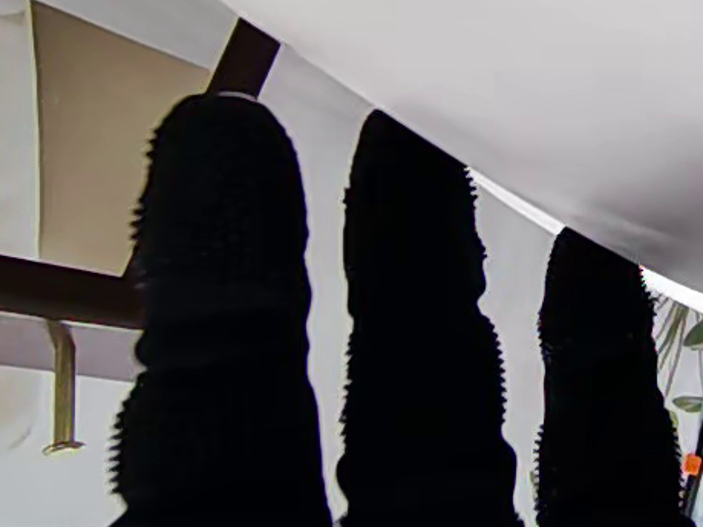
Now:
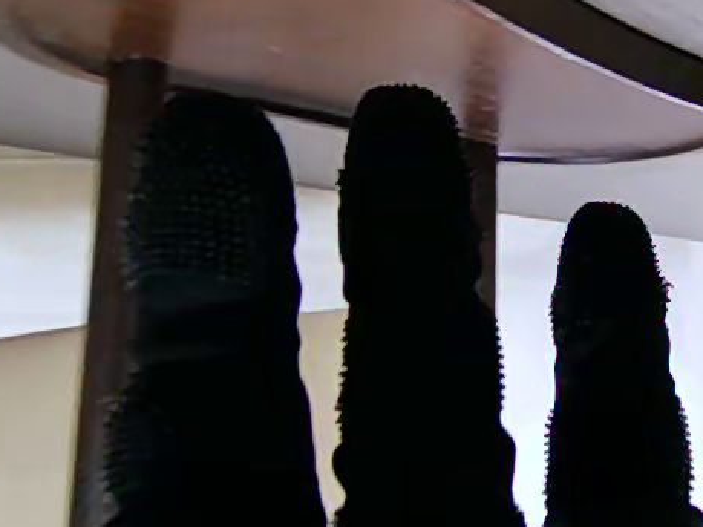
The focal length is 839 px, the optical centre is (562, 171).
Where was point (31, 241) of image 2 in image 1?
out of view
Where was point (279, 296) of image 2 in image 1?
on the gripper
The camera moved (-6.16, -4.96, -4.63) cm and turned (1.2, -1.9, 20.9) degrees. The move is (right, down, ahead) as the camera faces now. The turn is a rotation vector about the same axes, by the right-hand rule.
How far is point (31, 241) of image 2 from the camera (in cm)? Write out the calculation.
Same point in image 1: out of view, so can't triangulate
Estimated depth ≈ 37.6 cm
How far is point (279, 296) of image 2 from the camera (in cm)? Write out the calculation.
Same point in image 1: it moves with the camera, so can't triangulate
Estimated depth ≈ 8.7 cm
